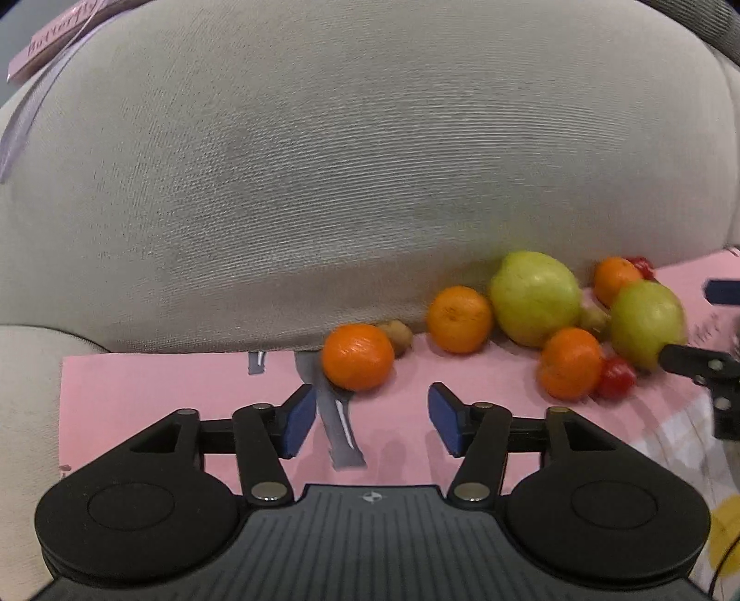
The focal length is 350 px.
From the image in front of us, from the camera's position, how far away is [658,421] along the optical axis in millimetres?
151

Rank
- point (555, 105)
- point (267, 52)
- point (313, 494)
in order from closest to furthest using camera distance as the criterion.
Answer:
1. point (313, 494)
2. point (267, 52)
3. point (555, 105)

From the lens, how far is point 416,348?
0.228 meters

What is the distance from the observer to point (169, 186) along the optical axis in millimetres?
174

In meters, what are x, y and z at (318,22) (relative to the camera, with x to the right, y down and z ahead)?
(-0.032, -0.163, 0.148)

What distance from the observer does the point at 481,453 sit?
2.88 inches

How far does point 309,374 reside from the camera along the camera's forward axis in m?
0.211

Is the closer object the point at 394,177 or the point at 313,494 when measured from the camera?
the point at 313,494

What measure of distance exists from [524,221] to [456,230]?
0.165 ft

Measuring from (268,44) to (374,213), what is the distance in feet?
0.408

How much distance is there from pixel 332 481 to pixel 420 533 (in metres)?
0.113

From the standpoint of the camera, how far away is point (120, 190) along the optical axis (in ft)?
0.552

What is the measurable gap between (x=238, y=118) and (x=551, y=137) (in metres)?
0.196

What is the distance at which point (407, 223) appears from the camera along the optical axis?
0.676 feet

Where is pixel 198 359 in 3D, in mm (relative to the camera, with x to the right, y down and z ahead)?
(-119, 37, 211)

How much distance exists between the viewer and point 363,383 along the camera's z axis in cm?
18.9

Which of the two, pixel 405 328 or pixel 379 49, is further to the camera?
pixel 405 328

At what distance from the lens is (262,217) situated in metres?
0.192

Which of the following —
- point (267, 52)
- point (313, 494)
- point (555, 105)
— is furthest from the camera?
point (555, 105)

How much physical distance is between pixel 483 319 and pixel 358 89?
154mm

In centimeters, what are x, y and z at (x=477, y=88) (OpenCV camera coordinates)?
(6.3, -13.1, 17.2)

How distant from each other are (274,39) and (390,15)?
0.226 ft

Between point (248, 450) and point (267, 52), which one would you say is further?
point (267, 52)
